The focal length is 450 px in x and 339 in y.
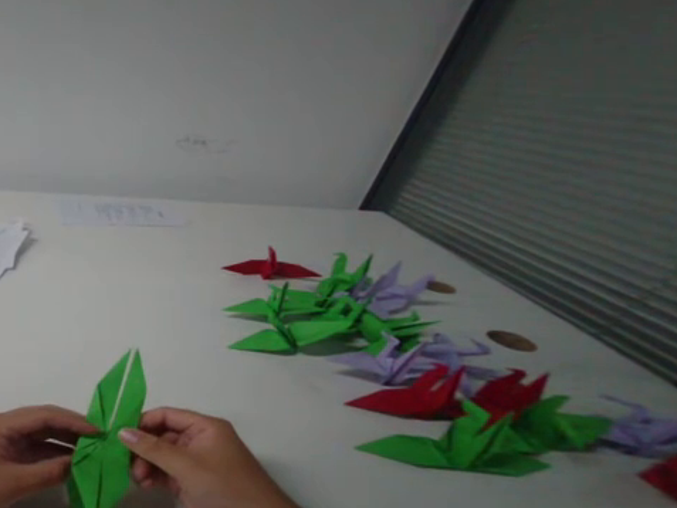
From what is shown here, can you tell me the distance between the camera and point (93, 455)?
276mm

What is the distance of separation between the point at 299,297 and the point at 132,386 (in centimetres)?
39.4

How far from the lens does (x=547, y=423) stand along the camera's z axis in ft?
1.853

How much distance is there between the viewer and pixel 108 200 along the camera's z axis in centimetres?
96.8

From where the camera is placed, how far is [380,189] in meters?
1.384

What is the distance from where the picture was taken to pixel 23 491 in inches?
8.75

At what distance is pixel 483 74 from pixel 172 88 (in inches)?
25.79

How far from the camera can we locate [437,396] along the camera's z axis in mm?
550

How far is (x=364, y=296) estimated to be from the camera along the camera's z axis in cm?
74.9

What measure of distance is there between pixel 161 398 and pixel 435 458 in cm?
26.1

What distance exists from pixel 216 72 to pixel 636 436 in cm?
118.6

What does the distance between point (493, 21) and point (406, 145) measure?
315 mm

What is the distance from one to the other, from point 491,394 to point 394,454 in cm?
17.2

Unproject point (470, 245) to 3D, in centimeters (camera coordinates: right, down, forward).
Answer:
(22.4, -1.4, 112.5)

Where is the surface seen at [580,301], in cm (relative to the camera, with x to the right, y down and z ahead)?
(33.6, 10.8, 97.6)

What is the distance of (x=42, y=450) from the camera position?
0.910ft

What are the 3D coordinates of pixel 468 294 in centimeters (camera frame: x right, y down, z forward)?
(18.9, 9.3, 93.4)

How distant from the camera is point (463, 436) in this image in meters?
0.503
